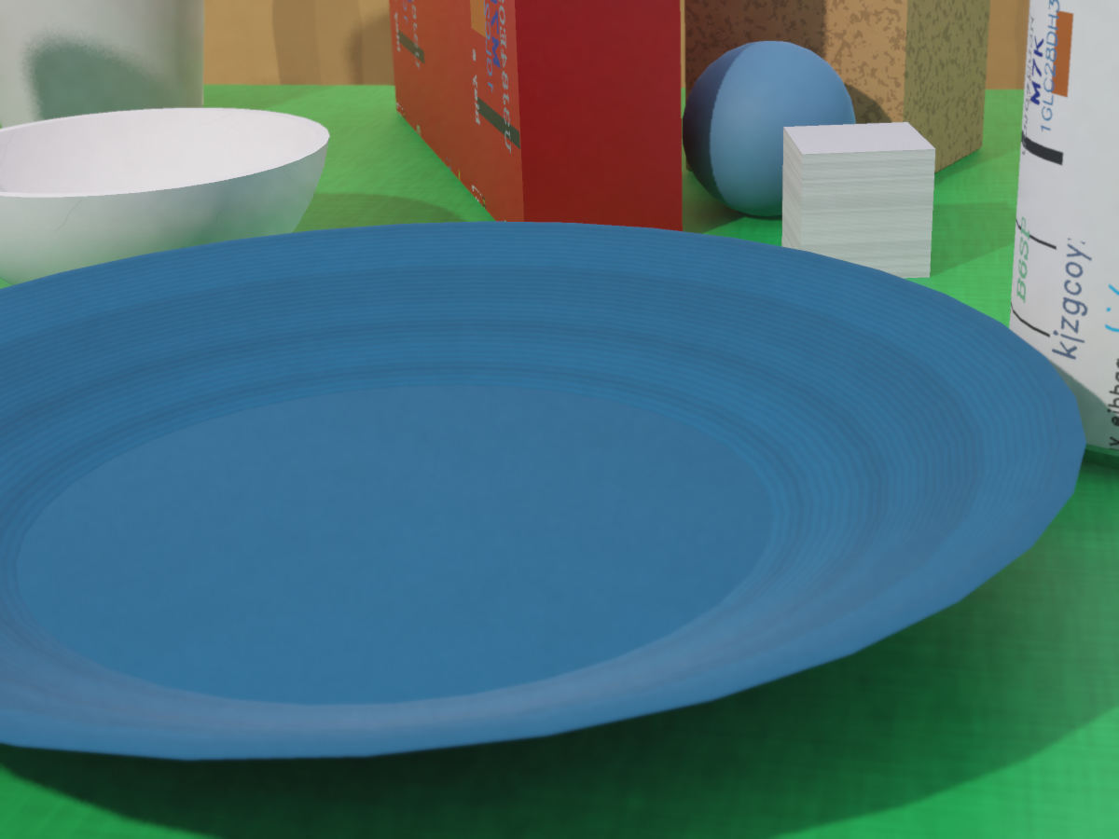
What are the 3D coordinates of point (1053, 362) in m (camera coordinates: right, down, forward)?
(0.079, -0.009, 0.275)

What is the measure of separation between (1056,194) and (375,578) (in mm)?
121

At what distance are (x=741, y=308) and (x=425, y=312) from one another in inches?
2.39

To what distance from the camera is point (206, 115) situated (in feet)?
1.370

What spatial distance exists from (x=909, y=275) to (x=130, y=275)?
16.7cm

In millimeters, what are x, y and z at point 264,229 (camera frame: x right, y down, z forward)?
(-63, -40, 364)

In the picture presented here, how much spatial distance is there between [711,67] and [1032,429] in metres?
0.205

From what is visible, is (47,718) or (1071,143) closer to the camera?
(47,718)

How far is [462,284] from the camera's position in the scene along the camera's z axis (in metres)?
0.331

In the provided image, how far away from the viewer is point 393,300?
0.329 metres

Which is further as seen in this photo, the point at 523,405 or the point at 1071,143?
the point at 523,405

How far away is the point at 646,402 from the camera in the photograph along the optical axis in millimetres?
298

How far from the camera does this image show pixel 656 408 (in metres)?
0.296

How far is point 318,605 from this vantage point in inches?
9.16

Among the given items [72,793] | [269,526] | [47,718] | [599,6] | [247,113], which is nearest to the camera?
[47,718]

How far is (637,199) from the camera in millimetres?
406

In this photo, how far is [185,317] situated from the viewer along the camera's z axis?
0.319m

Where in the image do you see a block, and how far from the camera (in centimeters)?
(860, 195), 37.1 centimeters

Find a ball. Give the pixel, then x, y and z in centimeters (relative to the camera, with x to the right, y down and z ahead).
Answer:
(755, 118), at (4.6, -7.1, 40.5)
